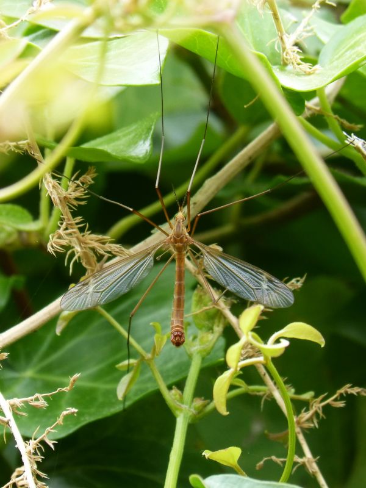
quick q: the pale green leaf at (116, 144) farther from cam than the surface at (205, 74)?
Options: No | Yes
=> No
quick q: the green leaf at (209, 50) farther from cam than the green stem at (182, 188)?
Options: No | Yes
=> No
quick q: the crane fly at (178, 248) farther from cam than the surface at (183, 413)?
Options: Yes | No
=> Yes
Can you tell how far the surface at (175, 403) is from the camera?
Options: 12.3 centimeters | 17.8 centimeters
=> 12.3 centimeters
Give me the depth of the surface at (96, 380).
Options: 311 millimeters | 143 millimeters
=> 143 millimeters
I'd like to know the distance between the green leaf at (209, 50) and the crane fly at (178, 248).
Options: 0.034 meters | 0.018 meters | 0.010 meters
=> 0.034 meters
